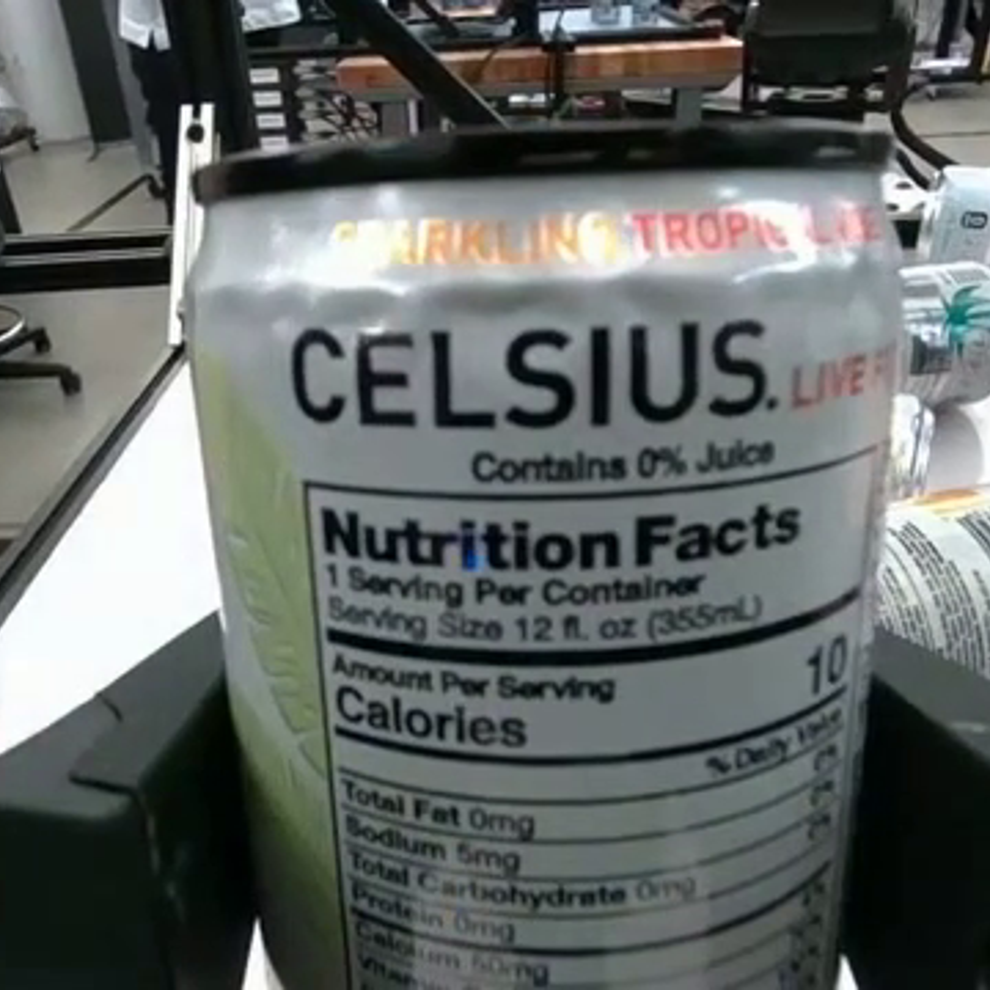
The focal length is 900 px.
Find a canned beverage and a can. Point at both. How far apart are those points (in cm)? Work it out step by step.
Canned beverage: at (961, 306), depth ~ 32.7 cm
Can: at (545, 356), depth ~ 5.4 cm
Offset in the image plane ~ 19.6 cm
Depth offset = 32.7 - 5.4 = 27.3 cm
Straight-line distance = sqrt(offset in the image plane**2 + depth offset**2) = sqrt(19.6**2 + 27.3**2) = 33.6 cm
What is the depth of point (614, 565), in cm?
5.8
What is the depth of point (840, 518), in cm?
6.3
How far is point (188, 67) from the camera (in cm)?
51.5
